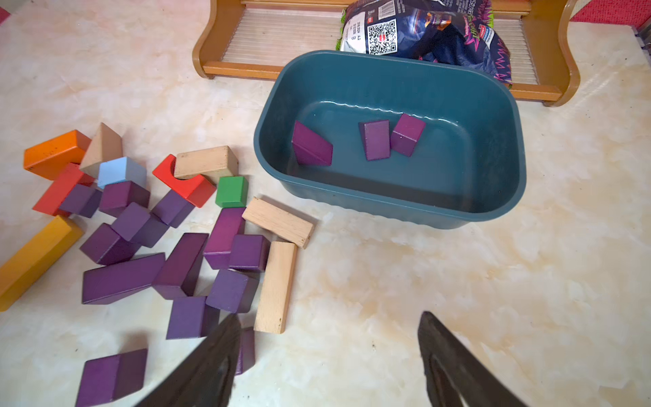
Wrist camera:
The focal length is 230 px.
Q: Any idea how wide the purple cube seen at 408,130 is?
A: It's about 2.9 centimetres across.
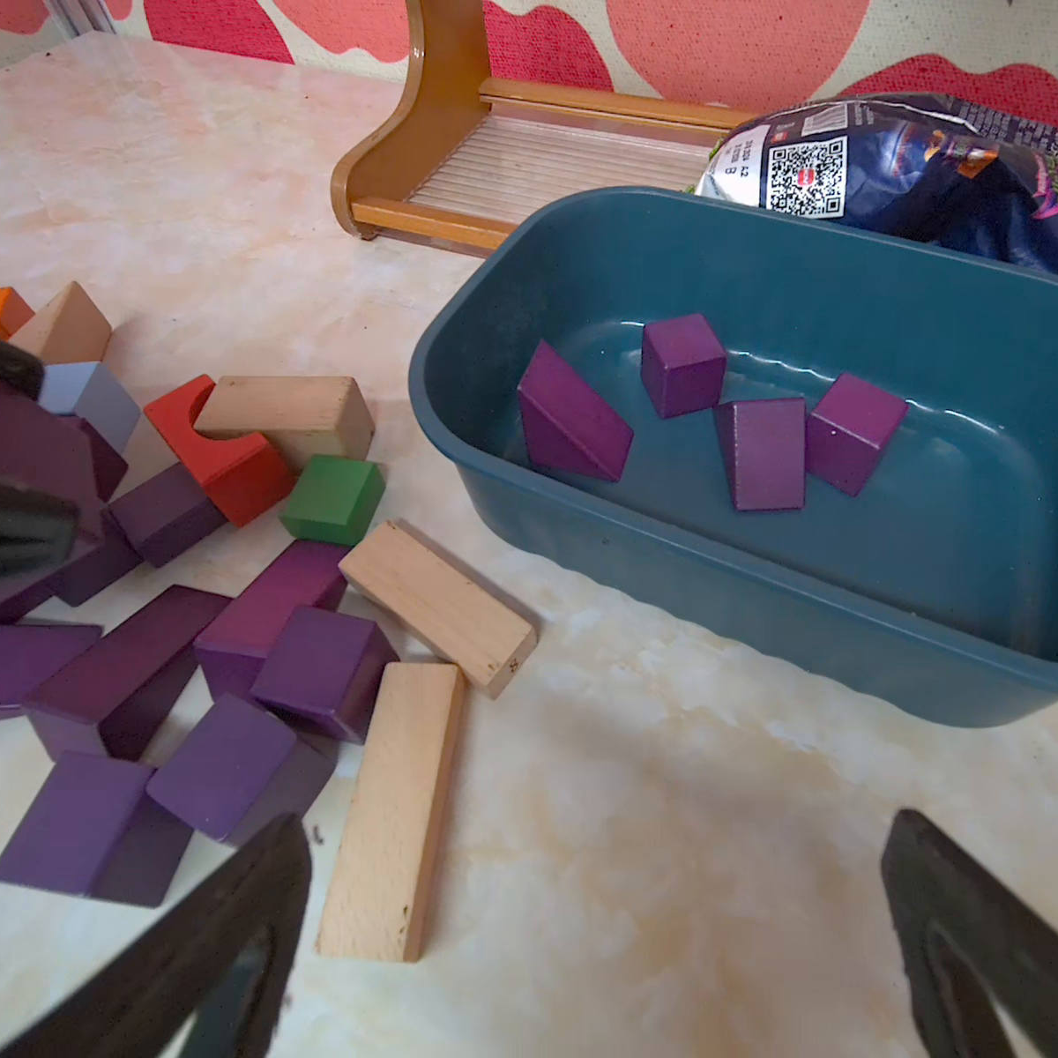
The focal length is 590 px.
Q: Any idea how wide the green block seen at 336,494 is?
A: It's about 3.3 centimetres across.
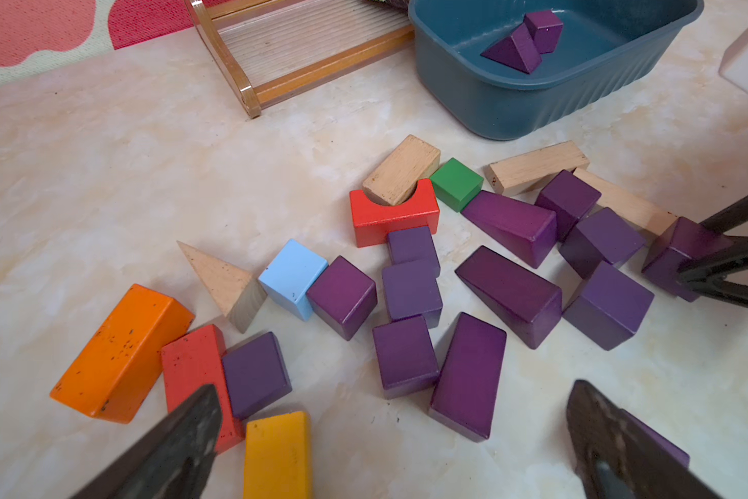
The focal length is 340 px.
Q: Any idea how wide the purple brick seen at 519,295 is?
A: It's about 3.2 centimetres across.
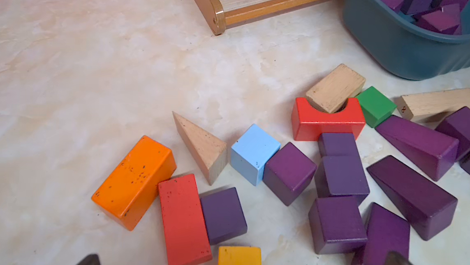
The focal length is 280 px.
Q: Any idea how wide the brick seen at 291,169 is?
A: It's about 3.8 centimetres across.
